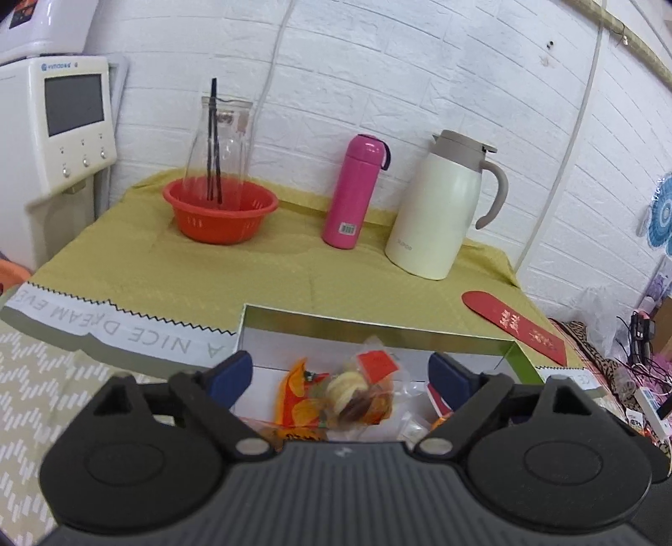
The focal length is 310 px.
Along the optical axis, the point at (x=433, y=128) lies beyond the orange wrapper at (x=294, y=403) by 30.4 cm.
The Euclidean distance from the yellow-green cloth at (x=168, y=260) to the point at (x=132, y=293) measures 8.3 cm.
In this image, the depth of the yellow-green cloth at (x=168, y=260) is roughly 36.3 cm.
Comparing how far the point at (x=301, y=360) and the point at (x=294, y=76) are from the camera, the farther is the point at (x=294, y=76).
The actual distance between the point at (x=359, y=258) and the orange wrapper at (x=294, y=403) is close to 34.6 cm.
